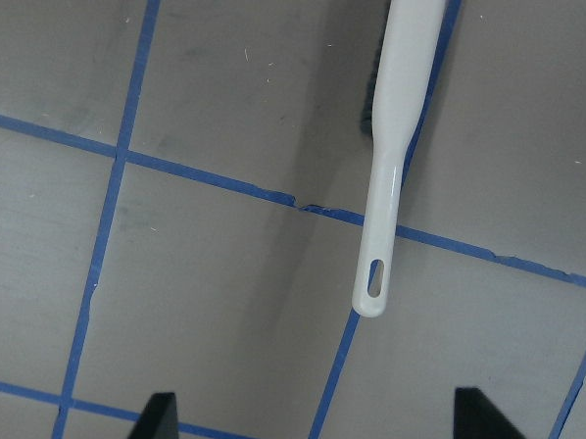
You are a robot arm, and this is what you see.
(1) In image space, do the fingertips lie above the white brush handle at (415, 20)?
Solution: no
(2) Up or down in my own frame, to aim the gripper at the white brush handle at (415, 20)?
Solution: up
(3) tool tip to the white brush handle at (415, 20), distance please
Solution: 28.5 centimetres
